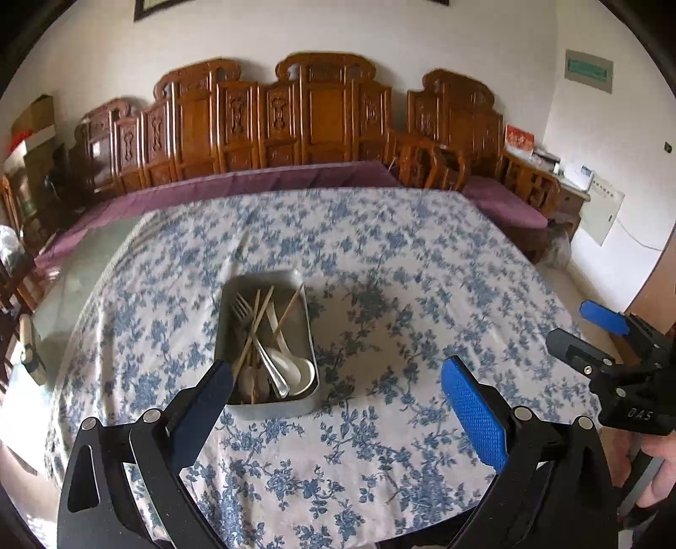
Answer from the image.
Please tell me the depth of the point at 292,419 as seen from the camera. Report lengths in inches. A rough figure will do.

The camera is 11 in from the point at 292,419.

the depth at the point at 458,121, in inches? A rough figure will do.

Estimated at 46 in.

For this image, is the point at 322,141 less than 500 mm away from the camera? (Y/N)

N

